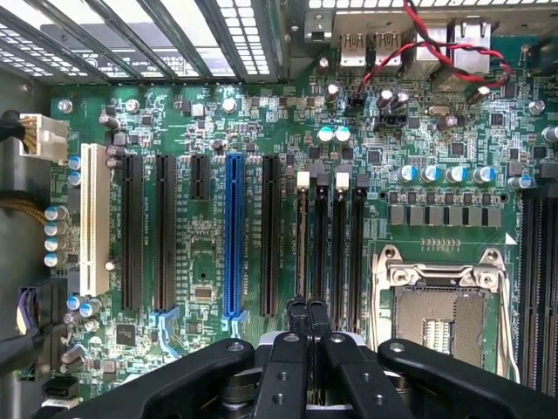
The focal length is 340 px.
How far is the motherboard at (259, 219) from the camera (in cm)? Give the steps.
Real size ~ 26.8 cm
Endpoints: (52, 229), (522, 208)
Size in pixels = sqrt((522 - 52)**2 + (229 - 208)**2) = 470 px
Distance from the camera = focal length * real size / size in pixels = 340 * 26.8 / 470 = 19.4 cm
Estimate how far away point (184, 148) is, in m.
0.201
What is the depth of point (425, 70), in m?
0.177
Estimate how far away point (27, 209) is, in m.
0.194
